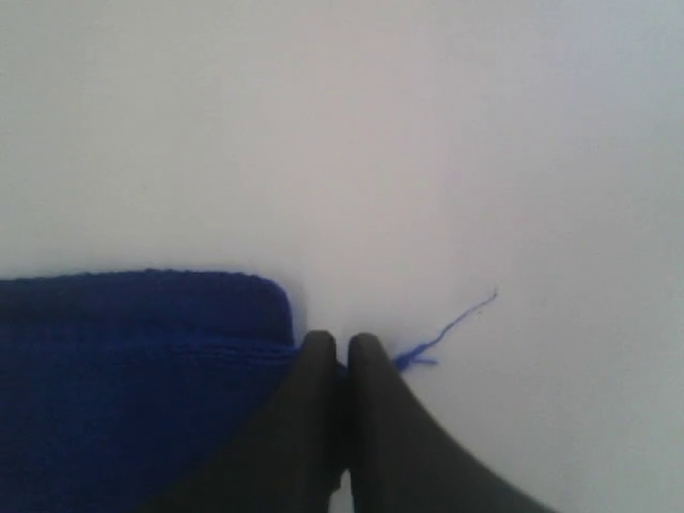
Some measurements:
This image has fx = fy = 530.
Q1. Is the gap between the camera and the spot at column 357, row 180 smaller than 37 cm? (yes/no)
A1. Yes.

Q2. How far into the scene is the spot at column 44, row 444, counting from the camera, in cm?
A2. 12.6 cm.

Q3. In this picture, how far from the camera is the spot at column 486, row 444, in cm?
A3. 13.3 cm.

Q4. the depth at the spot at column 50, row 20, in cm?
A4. 15.1 cm.

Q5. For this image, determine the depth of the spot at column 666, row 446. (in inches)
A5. 5.4 in.

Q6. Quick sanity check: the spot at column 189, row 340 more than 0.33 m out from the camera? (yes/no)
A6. No.

